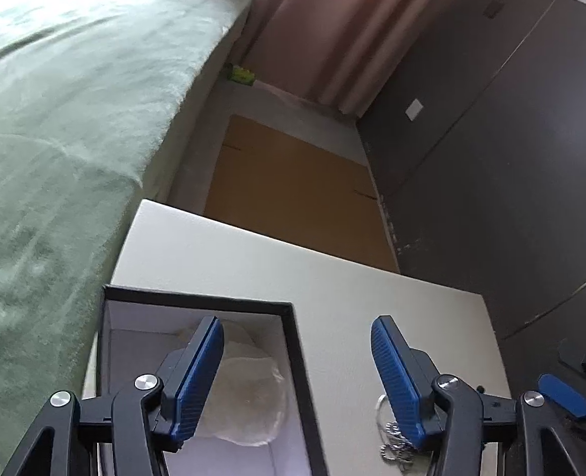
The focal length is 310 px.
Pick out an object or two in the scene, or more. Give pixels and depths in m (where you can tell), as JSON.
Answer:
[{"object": "clear pouch", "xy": [248, 400]}, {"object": "white table", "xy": [343, 292], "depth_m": 0.275}, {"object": "open black box", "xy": [213, 400]}]

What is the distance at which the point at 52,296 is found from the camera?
155mm

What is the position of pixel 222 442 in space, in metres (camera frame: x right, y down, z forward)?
(-0.042, 0.122, 0.153)

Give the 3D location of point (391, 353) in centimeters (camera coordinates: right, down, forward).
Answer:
(3.2, 3.8, 9.4)

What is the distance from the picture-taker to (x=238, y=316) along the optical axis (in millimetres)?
164

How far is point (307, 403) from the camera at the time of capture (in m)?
0.143

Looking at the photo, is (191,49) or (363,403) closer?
(363,403)

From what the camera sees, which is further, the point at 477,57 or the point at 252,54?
the point at 252,54

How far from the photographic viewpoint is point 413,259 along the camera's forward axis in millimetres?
1018

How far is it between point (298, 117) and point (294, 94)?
0.607ft

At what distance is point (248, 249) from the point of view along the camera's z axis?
256 millimetres

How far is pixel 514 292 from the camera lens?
2.047 ft

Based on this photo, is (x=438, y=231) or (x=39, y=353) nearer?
(x=39, y=353)

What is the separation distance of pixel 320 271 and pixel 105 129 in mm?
260

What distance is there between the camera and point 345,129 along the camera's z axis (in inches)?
62.62

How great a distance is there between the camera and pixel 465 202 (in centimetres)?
85.6

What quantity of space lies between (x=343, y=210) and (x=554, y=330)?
812 mm

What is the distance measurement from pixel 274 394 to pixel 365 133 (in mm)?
1593
